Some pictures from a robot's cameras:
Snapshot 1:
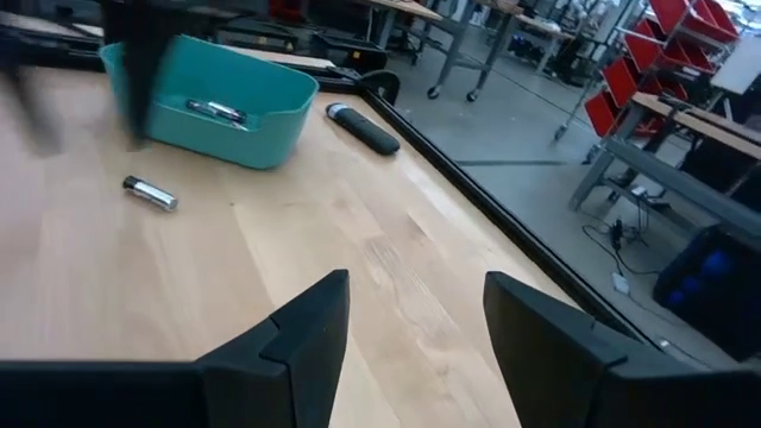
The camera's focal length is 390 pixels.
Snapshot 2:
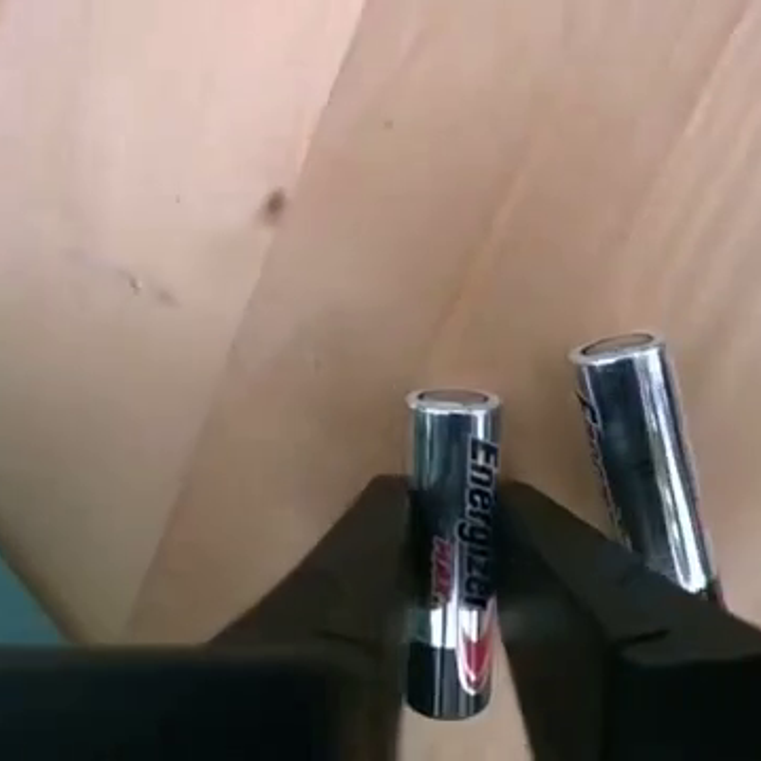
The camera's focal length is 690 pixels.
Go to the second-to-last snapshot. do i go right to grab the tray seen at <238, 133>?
nope
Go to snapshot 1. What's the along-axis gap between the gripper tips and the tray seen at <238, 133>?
roughly 30.1 cm
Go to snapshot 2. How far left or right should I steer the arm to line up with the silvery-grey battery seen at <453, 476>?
left by 0.3 cm
